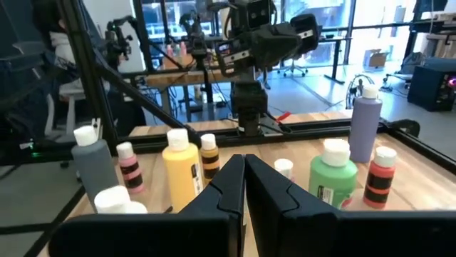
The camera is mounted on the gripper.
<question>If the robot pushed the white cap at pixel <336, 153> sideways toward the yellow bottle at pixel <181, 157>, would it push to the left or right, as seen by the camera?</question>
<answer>Left.</answer>
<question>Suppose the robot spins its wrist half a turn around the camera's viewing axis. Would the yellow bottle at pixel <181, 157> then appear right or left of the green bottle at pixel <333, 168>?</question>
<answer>Right.</answer>
